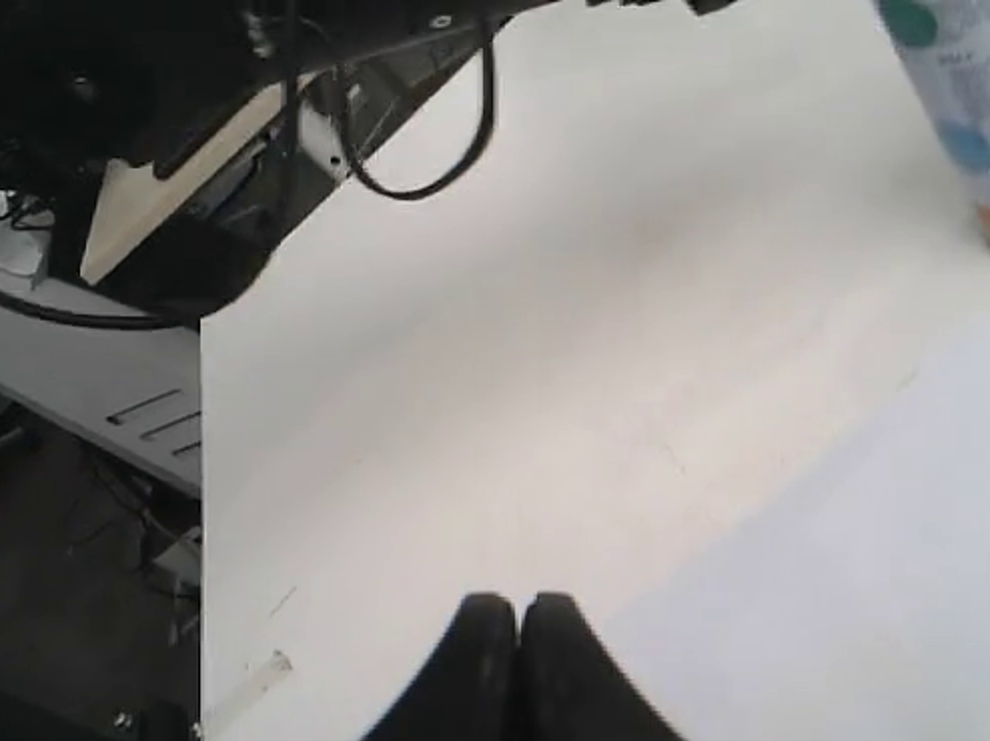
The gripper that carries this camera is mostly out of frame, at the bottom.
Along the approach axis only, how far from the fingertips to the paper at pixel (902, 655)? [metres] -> 0.165 metres.
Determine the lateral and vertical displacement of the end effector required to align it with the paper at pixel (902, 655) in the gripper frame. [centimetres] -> Right by 12.5 centimetres, down by 9.7 centimetres.
